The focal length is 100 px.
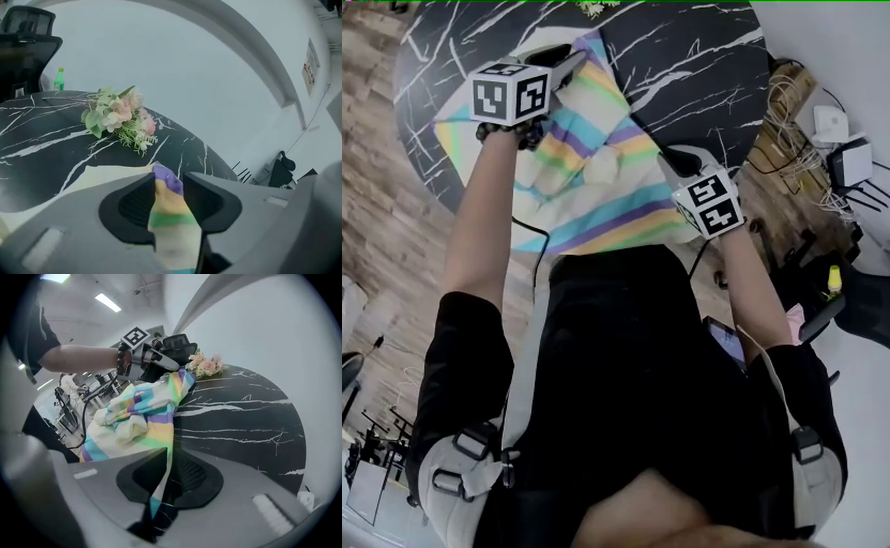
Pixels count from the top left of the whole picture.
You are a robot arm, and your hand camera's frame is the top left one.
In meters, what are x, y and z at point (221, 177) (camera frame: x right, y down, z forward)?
(0.168, 0.137, 0.294)

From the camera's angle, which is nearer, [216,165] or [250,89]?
[216,165]

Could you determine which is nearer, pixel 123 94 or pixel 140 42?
pixel 123 94

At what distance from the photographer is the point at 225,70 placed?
0.541 metres

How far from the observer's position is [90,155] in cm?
13.6

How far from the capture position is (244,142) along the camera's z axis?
0.842m

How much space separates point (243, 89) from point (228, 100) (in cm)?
16.6

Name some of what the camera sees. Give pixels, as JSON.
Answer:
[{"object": "small green bottle", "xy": [59, 79]}, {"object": "black office chair", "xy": [16, 49]}]

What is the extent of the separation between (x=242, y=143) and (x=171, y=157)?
0.928 m

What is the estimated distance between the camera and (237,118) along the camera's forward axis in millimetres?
717

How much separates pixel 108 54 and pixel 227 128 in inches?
43.62

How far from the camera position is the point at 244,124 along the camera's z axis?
74.9 centimetres

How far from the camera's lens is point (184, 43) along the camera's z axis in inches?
17.87

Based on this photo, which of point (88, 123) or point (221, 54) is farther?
point (221, 54)

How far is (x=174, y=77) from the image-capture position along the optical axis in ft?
1.889

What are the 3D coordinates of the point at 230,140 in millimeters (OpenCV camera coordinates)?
(545, 36, 820)

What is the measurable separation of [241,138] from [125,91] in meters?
1.000

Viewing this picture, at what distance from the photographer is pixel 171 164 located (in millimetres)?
230
